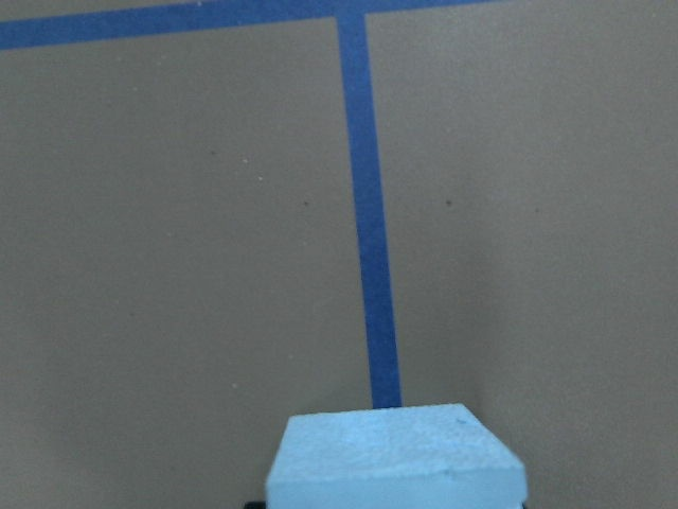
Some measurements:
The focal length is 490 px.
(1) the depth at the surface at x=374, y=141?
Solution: 16.8 centimetres.
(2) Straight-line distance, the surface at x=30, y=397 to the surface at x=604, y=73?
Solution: 22.7 centimetres.
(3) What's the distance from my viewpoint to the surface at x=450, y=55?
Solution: 16.9 centimetres.
